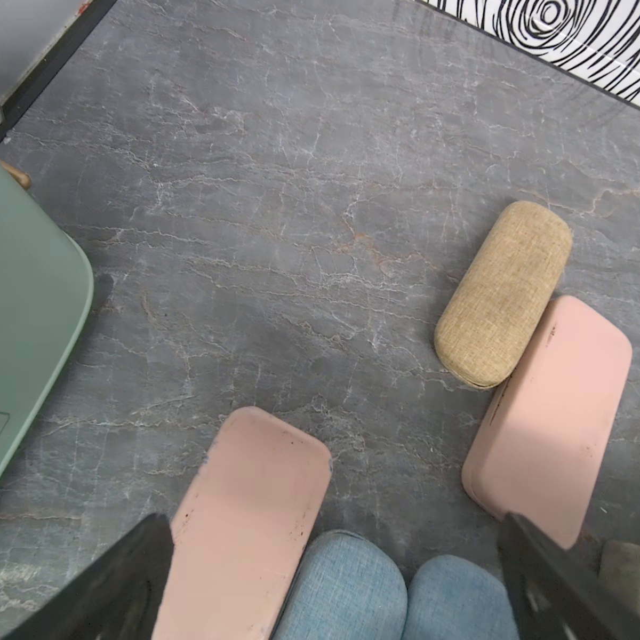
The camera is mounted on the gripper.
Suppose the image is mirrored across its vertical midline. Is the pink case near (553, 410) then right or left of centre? left
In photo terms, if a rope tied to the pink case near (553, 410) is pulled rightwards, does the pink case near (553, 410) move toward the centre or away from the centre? away from the centre
